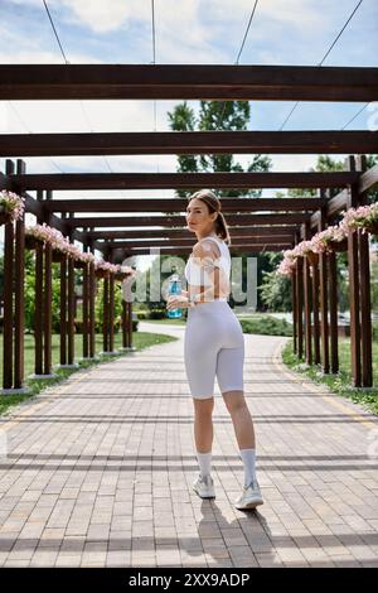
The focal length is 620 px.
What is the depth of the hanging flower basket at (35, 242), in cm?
1031.2
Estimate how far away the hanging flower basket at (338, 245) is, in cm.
1053.1
